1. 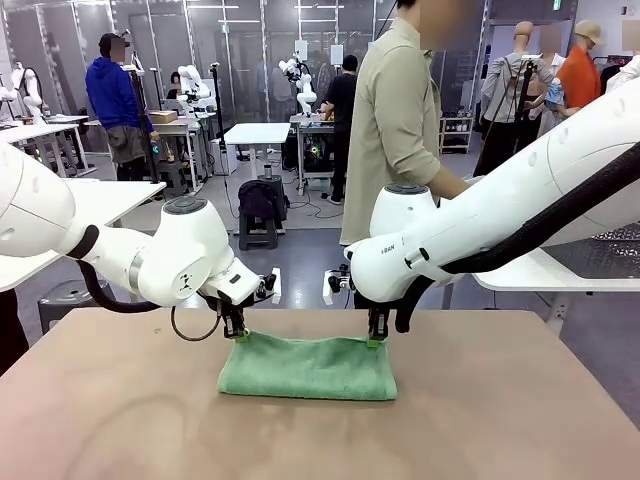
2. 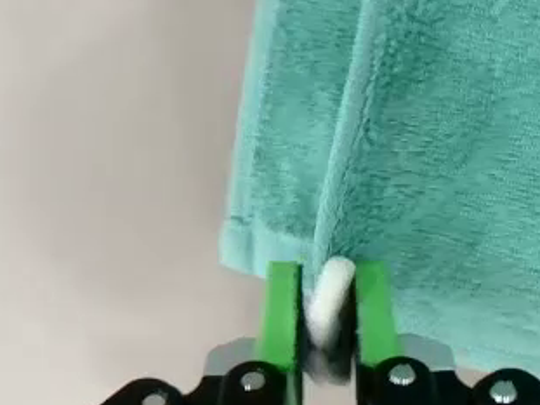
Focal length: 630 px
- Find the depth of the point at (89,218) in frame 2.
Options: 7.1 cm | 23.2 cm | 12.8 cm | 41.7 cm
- 23.2 cm
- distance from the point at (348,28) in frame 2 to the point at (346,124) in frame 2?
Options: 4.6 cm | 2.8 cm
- 2.8 cm
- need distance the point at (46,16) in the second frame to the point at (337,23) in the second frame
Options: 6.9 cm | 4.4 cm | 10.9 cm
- 10.9 cm
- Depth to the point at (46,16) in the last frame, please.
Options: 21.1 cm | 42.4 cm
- 21.1 cm
